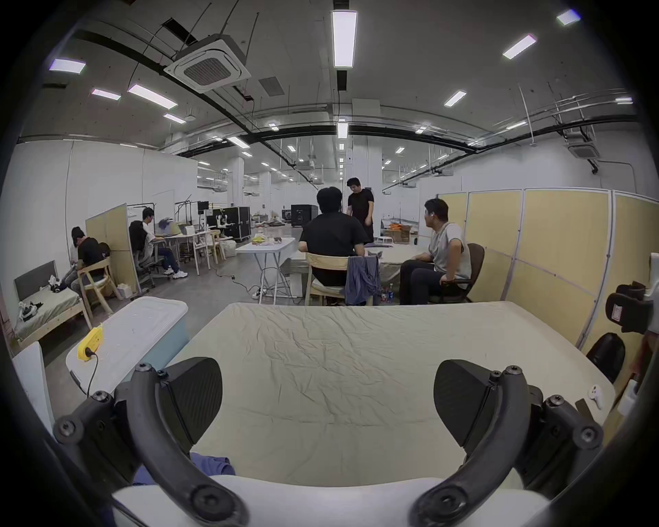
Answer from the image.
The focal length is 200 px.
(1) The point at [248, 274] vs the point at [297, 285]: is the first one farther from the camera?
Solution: Yes.
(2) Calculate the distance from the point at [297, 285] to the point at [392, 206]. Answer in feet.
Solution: 19.6 feet.
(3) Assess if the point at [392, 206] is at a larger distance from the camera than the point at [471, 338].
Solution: Yes.
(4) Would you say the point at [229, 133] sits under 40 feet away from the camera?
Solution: Yes.
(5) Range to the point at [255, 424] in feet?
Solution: 1.3 feet.
